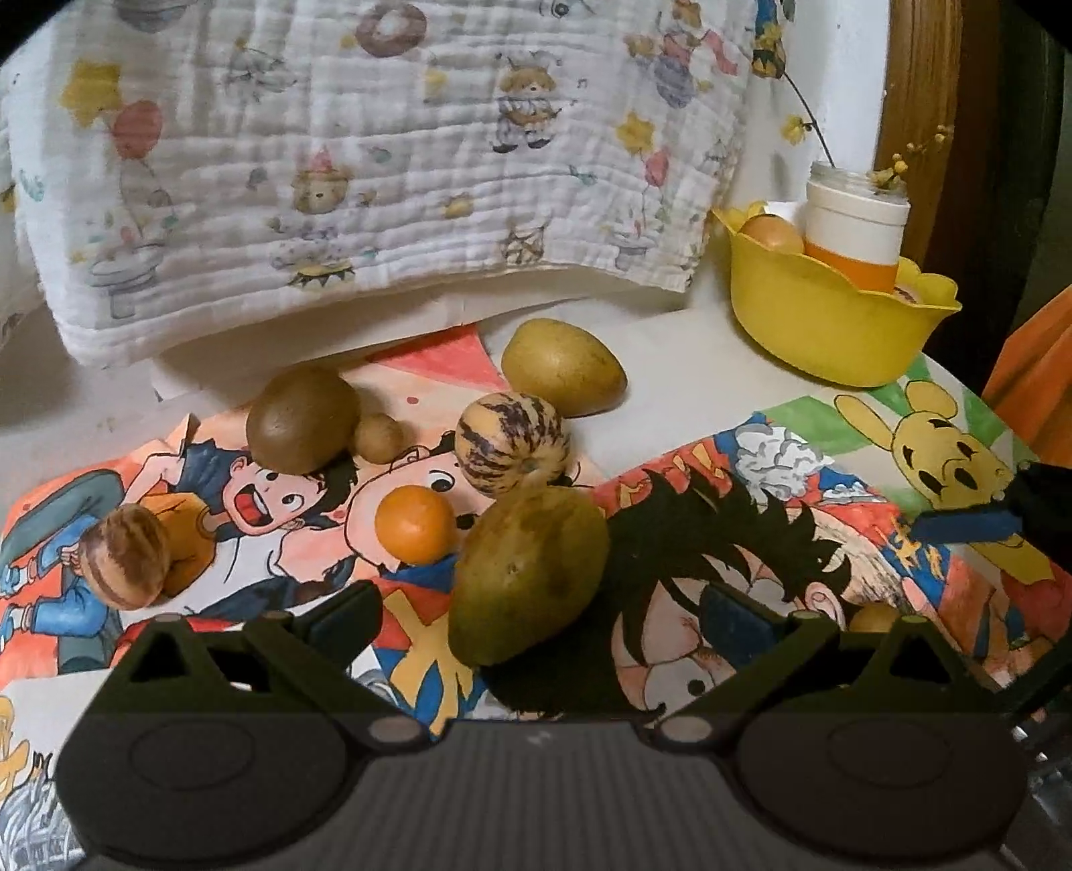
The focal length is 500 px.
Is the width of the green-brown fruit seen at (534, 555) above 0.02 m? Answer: yes
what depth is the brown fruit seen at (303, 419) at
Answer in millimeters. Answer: 232 mm
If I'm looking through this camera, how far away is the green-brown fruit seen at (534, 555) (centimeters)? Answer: 16.0 cm
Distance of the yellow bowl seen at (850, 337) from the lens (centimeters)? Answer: 28.9 cm
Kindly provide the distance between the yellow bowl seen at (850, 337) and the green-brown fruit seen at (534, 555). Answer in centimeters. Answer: 27.9 cm
